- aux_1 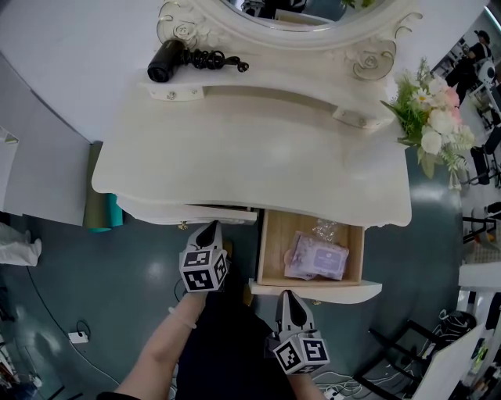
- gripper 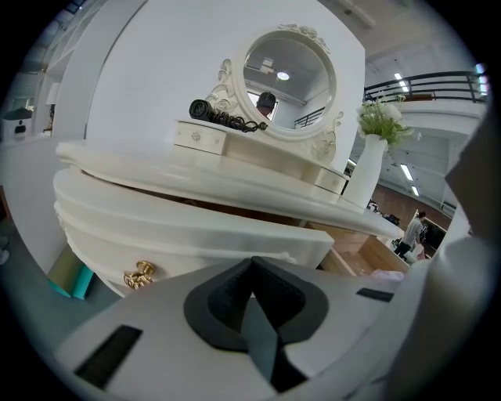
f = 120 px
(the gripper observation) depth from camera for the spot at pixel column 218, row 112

35.0 cm.

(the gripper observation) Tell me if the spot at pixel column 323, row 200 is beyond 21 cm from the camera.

No.

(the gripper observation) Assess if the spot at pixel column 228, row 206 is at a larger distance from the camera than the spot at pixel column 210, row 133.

No.

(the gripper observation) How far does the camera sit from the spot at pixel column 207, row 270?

8.1 cm.

